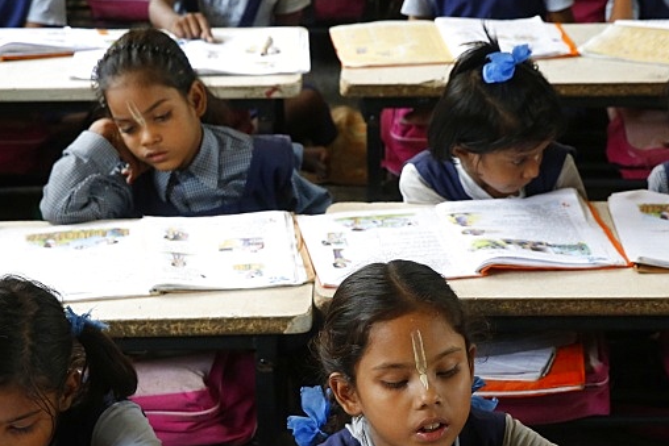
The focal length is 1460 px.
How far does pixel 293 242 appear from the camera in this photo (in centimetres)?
233

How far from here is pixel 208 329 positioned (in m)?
2.13

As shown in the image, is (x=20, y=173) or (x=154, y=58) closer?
(x=154, y=58)

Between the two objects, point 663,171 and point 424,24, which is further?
point 424,24

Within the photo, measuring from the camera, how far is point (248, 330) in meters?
2.14

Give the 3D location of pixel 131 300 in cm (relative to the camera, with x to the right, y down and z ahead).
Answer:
(-30, 12, 218)

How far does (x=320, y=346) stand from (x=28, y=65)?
5.34ft

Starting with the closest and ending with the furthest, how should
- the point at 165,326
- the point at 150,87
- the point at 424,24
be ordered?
1. the point at 165,326
2. the point at 150,87
3. the point at 424,24

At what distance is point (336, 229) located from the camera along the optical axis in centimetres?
237

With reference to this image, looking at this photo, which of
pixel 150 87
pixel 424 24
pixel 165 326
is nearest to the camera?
pixel 165 326

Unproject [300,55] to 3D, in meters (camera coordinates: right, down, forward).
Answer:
(-0.07, -0.37, 3.20)

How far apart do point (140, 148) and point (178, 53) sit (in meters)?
0.21

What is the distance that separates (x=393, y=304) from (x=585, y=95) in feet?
4.83

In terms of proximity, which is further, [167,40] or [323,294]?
[167,40]

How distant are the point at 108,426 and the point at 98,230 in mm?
630

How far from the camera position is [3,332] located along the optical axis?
172cm

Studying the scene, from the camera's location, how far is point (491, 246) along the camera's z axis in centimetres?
228

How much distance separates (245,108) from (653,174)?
116 centimetres

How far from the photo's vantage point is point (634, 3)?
3588 millimetres

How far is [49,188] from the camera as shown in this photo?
2.51 metres

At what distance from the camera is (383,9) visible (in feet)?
15.0

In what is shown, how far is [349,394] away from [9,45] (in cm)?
179

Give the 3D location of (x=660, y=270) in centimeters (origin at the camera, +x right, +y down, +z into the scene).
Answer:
(50, 7, 222)
